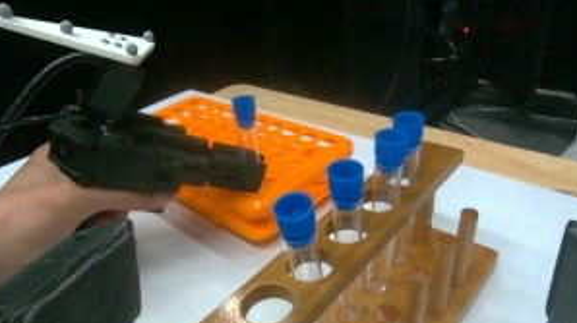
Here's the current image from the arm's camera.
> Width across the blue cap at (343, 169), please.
1.4 centimetres
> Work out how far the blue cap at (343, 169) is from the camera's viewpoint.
18.9 centimetres
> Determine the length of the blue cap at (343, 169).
2.2 centimetres
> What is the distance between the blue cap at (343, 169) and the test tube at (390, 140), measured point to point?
3.7 centimetres
